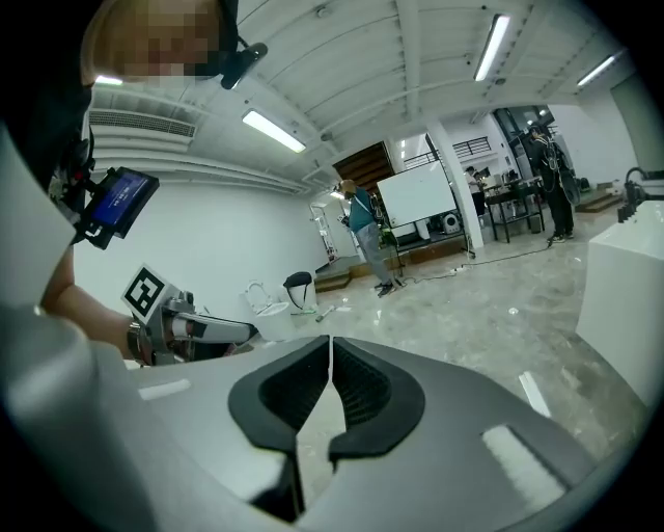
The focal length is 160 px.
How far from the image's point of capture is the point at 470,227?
222.8 cm

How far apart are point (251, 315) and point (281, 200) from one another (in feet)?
9.034

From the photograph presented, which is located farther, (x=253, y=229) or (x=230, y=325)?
(x=253, y=229)

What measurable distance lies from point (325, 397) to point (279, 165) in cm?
367.3

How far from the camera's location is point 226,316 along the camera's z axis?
1819mm

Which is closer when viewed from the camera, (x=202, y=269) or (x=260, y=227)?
(x=202, y=269)

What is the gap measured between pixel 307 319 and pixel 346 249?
3.327 meters

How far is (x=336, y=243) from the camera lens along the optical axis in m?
5.225

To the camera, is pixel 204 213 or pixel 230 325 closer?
pixel 230 325

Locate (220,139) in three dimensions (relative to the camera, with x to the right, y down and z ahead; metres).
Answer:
(-1.574, -1.682, 1.581)

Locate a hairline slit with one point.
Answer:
(330, 349)

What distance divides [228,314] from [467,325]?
2638 millimetres

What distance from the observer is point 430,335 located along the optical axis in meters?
1.030

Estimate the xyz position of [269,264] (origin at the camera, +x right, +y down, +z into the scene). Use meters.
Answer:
(-1.171, 0.085, 2.757)

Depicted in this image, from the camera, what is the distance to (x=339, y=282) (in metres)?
3.188

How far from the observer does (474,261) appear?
1850 millimetres

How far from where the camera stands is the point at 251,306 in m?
1.758

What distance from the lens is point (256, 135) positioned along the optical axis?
6.037 ft
